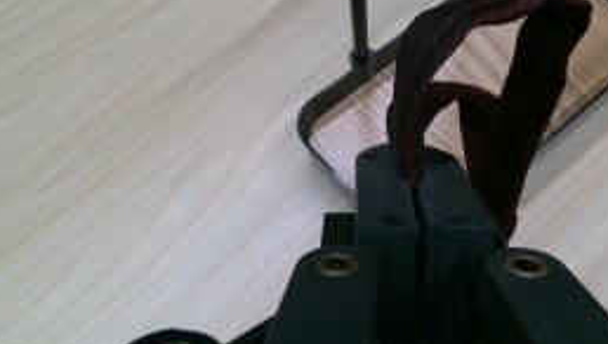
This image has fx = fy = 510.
**What's the camera's distance to the point at (152,326), in m? Roughly is fine.**
0.27

**I need to know which of the point at (578,272) and the point at (126,15) is farther from the camera.**
point at (126,15)

**What's the distance to the point at (227,95) from the camera position, in m? Roughly is fine.**
0.32

